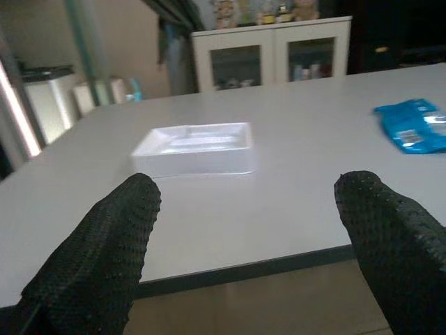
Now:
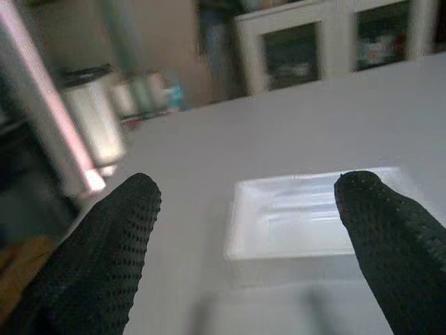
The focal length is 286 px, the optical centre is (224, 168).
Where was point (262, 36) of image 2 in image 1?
[212, 52]
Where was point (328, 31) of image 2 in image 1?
[268, 54]
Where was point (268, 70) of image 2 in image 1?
[218, 82]
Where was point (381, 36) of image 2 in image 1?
[312, 65]
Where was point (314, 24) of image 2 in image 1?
[258, 47]
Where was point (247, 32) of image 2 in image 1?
[200, 47]
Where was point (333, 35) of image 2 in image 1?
[272, 58]
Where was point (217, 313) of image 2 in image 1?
hidden
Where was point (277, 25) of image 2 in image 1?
[225, 44]
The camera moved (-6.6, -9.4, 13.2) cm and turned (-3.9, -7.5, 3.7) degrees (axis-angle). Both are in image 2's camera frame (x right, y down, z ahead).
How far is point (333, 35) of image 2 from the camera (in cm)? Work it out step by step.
Match in image 1: (272, 58)
Lens distortion: small
With the camera's turn undone = (272, 58) rotated by (3.9, 7.5, -3.7) degrees = (305, 27)
Disparity in x = 305 - 333 = -28 px
Pixels from centre = 305 - 224 = 81 px
Depth = (focal length * move right - pixels from centre * move ahead) / disparity = (286 * (-6.6) - 81 * 13.2) / (-28) = (-1887.6 - 1069.2) / (-28) = -2956.8 / (-28) = 105.6 cm
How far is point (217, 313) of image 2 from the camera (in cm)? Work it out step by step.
Match in image 1: hidden, so can't triangulate
Depth: about 20.3 cm
